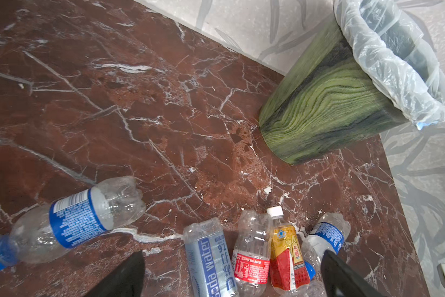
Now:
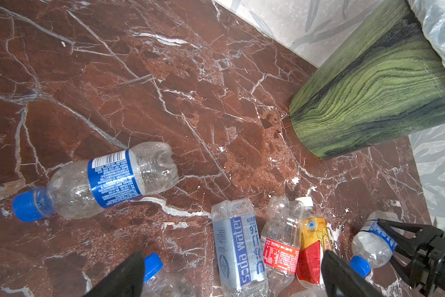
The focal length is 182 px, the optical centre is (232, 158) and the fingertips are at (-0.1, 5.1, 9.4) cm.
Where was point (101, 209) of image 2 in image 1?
[67, 250]
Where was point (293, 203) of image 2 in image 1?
[261, 216]
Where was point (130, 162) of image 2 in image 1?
[92, 202]
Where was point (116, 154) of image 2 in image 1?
[78, 194]
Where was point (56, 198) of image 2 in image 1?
[19, 246]
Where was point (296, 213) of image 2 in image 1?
[263, 226]
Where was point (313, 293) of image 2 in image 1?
out of view
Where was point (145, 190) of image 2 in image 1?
[111, 225]
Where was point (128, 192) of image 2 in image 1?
[92, 230]
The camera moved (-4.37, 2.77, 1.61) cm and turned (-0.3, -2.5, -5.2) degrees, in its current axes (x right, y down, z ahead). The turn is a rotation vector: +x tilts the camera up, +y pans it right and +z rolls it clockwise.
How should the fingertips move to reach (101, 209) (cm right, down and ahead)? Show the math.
Same point in image 1: (67, 250)
Lens distortion: small
Corrected for the turn = (67, 250) rotated by (0.3, 2.5, 5.2) degrees = (74, 231)
Disparity in x = 74 - 101 = -27 px
Pixels from centre = 74 - 232 = -158 px
Depth = (focal length * move right - pixels from centre * move ahead) / disparity = (182 * (-4.37) - (-158) * 1.61) / (-27) = (-795.34 - (-254.38)) / (-27) = -540.96 / (-27) = 20.0 cm
Right of the camera ≈ -14.4 cm
Down from the camera ≈ 5.2 cm
From the fingertips = (right, down, depth) - fingertips = (-14.4, 5.2, 20.0) - (-0.1, 5.1, 9.4) = (-14.3, 0.1, 10.6) cm
Would closing now pinch that exact spot? no
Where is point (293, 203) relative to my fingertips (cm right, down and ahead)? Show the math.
Same point in image 1: (261, 216)
Lens distortion: small
Corrected for the turn = (261, 216) rotated by (0.3, 2.5, 5.2) degrees = (264, 218)
Disparity in x = 264 - 293 = -29 px
Pixels from centre = 264 - 232 = 32 px
Depth = (focal length * move right - pixels from centre * move ahead) / disparity = (182 * (-4.37) - 32 * 1.61) / (-29) = (-795.34 - 51.52) / (-29) = -846.86 / (-29) = 29.2 cm
Right of the camera ≈ 9.9 cm
Down from the camera ≈ 6.7 cm
From the fingertips = (right, down, depth) - fingertips = (9.9, 6.7, 29.2) - (-0.1, 5.1, 9.4) = (10.0, 1.6, 19.8) cm
Would closing now pinch that exact spot? no
